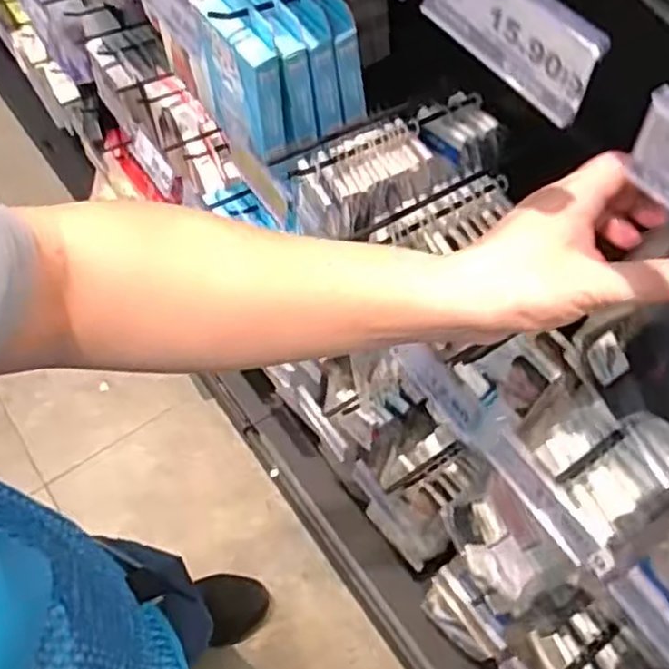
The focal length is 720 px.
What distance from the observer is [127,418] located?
1.408 meters

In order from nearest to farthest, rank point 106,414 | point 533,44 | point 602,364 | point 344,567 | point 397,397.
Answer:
point 533,44 < point 602,364 < point 397,397 < point 344,567 < point 106,414

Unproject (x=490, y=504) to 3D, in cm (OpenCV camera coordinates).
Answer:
(15.0, 16.0, 70.7)

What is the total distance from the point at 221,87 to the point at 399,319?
450mm

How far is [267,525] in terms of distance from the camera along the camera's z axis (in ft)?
4.537

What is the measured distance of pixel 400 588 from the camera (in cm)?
121.1

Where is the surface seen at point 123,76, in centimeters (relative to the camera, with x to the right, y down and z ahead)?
(-30.8, -37.9, 103.2)

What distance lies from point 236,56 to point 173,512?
2.824 ft

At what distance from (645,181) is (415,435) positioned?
66.8 centimetres

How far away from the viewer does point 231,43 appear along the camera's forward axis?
669 mm

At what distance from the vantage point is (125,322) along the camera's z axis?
0.384 meters

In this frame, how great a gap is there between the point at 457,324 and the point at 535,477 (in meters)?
0.188

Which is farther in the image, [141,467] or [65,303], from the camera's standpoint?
[141,467]

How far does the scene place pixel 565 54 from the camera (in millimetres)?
295

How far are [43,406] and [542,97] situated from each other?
4.272 feet

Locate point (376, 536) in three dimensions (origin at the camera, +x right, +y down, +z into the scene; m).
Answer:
(0.071, 0.333, 1.245)

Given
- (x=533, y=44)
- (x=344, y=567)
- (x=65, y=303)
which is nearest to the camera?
(x=533, y=44)

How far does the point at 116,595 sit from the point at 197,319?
0.623ft

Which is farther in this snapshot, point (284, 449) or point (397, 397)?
point (284, 449)

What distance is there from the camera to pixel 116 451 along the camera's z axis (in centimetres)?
137.5

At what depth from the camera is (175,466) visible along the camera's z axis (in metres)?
1.387

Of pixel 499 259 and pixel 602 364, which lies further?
pixel 602 364

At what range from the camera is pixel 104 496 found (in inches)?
51.17
